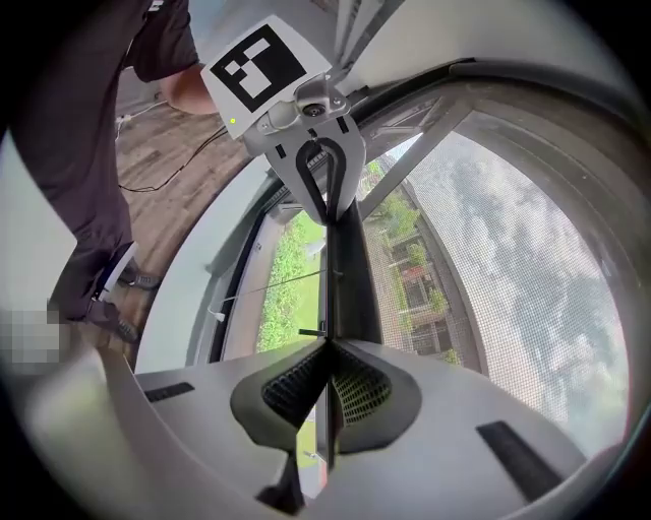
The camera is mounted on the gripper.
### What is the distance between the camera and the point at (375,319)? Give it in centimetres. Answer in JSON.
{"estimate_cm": 11.1}

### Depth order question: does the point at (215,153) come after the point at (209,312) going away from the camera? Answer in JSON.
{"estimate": true}

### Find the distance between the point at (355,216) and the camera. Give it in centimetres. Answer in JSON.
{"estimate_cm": 15.4}

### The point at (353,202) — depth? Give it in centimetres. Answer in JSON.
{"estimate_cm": 16.2}

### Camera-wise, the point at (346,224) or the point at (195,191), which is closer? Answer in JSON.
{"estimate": "point at (346,224)"}

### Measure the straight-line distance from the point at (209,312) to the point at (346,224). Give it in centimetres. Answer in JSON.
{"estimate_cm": 117.7}

